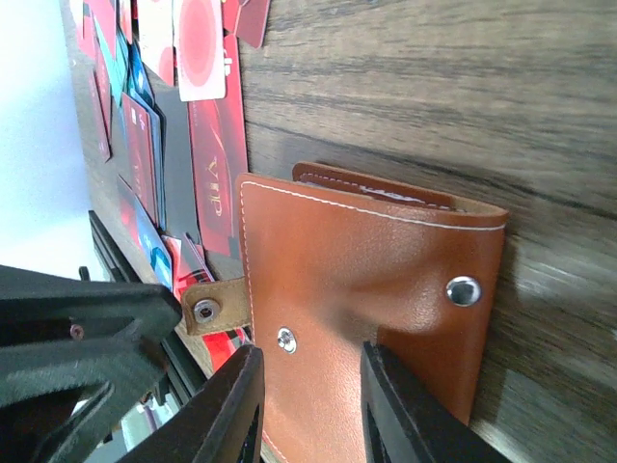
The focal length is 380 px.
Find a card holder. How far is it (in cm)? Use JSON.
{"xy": [357, 258], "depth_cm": 9.1}
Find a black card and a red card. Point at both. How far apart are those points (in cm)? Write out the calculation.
Black card: pixel (180, 209), depth ≈ 23.6 cm
Red card: pixel (136, 116), depth ≈ 26.0 cm
Difference across the image ≈ 7.7 cm
Depth difference = 26.0 - 23.6 = 2.4 cm
Distance = sqrt(difference across the image^2 + depth difference^2) = sqrt(7.7^2 + 2.4^2) = 8.1 cm
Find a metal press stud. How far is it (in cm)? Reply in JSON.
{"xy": [464, 291], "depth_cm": 7.5}
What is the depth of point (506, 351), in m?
0.081
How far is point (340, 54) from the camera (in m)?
0.104
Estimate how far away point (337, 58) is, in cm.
10.5
